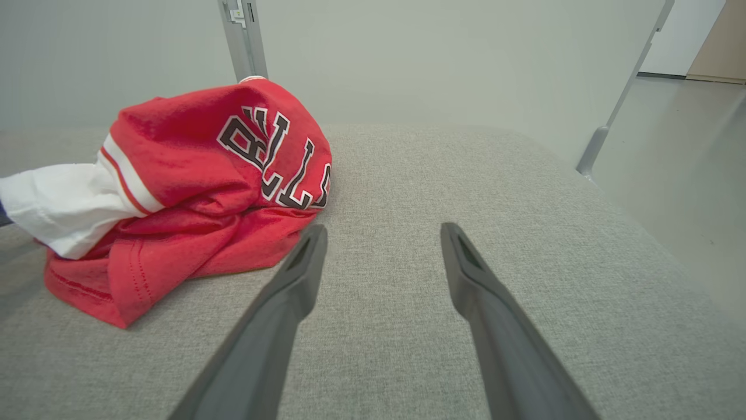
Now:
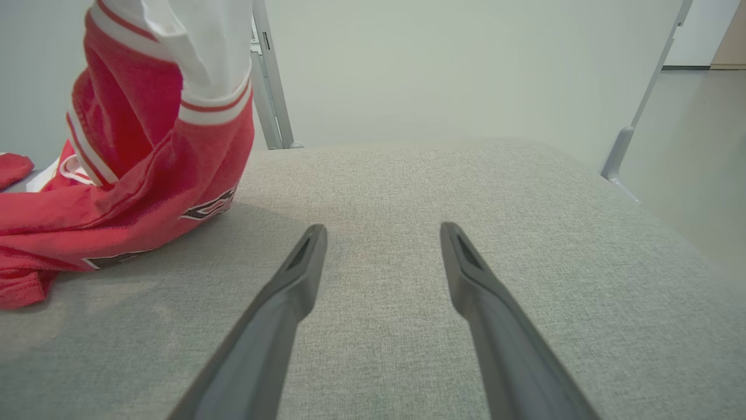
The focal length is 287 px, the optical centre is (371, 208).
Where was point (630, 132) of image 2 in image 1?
[605, 131]
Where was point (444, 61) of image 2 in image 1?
[431, 48]
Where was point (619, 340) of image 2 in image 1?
[573, 310]
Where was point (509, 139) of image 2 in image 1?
[488, 127]
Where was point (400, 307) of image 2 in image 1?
[371, 274]
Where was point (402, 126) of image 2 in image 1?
[386, 111]
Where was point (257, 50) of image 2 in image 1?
[241, 22]
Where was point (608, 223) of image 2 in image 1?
[573, 207]
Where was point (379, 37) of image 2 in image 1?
[367, 18]
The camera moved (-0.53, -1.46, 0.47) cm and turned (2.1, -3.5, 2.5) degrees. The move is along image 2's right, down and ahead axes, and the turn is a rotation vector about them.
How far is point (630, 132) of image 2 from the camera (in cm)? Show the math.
In image 1: (605, 131)
Lens distortion: too large to triangulate
Depth by eye ≈ 79.6 cm
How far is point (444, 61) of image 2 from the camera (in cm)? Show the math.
In image 1: (431, 48)
Lens distortion: small
Without the rotation = (431, 48) rotated by (-2.1, 3.5, -2.5) degrees = (441, 57)
Shift in y = 57 - 61 = -4 px, too small to triangulate
Depth by eye ≈ 68.3 cm
